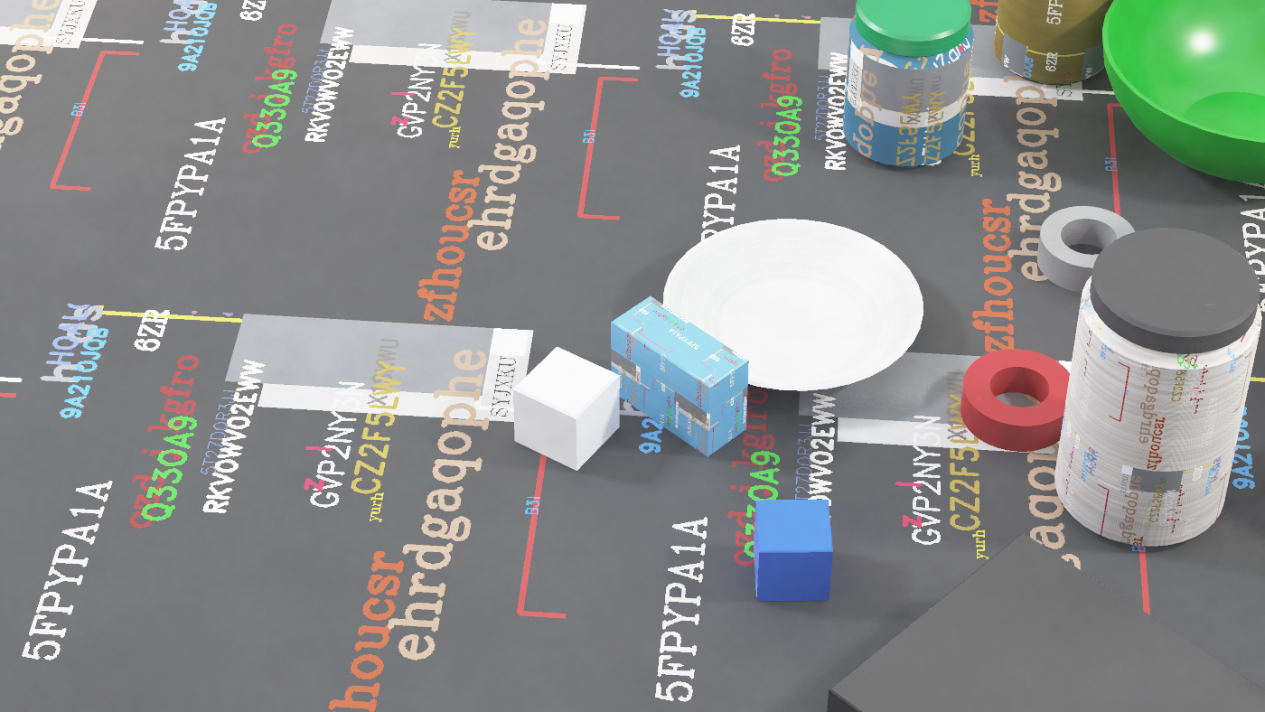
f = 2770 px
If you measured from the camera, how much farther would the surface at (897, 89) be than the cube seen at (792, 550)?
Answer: 24 cm.
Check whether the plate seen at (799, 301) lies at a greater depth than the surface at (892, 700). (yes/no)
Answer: Yes.
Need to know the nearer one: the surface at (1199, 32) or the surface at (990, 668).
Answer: The surface at (990, 668).
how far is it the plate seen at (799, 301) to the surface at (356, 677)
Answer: 36 cm.
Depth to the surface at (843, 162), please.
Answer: 166 cm.
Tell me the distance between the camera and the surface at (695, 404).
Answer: 146 cm.
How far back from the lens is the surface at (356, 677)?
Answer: 136 cm.
